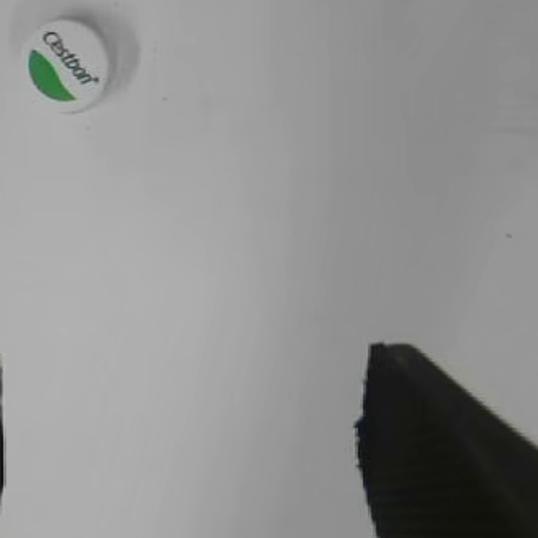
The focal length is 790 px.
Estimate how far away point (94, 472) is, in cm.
29.7
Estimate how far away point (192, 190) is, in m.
0.275
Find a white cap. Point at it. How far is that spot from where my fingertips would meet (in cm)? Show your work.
Where the fingertips would meet: pixel (184, 409), depth ≈ 12.1 cm
White cap: pixel (64, 54), depth ≈ 25.8 cm
Ahead = object depth - fingertip depth = 25.8 - 12.1 = 13.7 cm
Right of the fingertips ≈ -4.0 cm
Down from the fingertips ≈ -8.7 cm
Total distance = √(ahead² + right² + down²) = √(13.7² + (-4.0)² + (-8.7)²) = 16.7 cm
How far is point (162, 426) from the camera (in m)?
0.292
